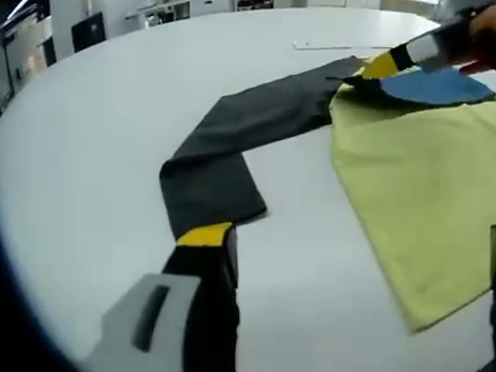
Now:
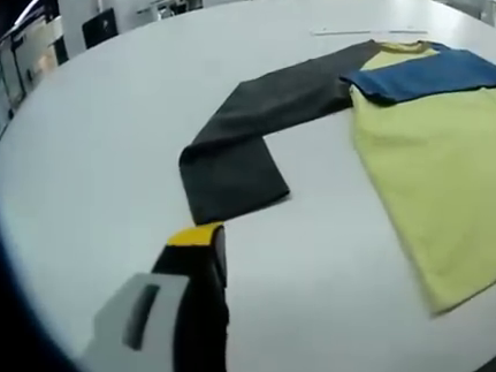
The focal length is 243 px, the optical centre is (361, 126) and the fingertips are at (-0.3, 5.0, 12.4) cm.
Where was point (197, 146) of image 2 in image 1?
[178, 161]
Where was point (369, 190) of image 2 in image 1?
[347, 209]
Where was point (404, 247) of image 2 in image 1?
[381, 265]
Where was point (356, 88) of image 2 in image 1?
[335, 104]
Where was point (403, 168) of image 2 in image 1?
[380, 186]
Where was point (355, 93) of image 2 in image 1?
[334, 110]
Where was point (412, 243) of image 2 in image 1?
[388, 261]
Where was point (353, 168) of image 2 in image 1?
[331, 186]
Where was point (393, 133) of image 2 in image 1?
[370, 150]
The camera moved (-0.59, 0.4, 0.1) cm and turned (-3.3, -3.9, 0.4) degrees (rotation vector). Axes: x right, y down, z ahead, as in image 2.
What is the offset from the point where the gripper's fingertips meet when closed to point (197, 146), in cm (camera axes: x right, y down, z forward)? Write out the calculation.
In image 1: (178, 161)
Lens distortion: too large to triangulate
Depth: about 20.8 cm
Right of the camera: about -16.9 cm
Down from the camera: about 2.1 cm
From the fingertips = (right, down, depth) - fingertips = (-16.9, 2.1, 20.8) - (-0.3, 5.0, 12.4) = (-16.6, -2.9, 8.4) cm
Is that point where the fingertips would close? no
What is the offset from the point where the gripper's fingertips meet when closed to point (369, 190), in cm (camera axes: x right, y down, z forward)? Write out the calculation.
In image 1: (347, 209)
Lens distortion: small
Without the rotation = (347, 209) rotated by (3.3, 3.9, -0.4) degrees = (364, 194)
Shift in x = 364 - 369 = -5 px, too small to triangulate
Depth: about 20.1 cm
Right of the camera = (x - centre x) * depth / focal length = (369 - 361) * 20.1 / 243 = 0.7 cm
Down from the camera = (y - centre y) * depth / focal length = (190 - 126) * 20.1 / 243 = 5.3 cm
From the fingertips = (right, down, depth) - fingertips = (0.7, 5.3, 20.1) - (-0.3, 5.0, 12.4) = (1.0, 0.3, 7.7) cm
Is that point where the fingertips would close? no
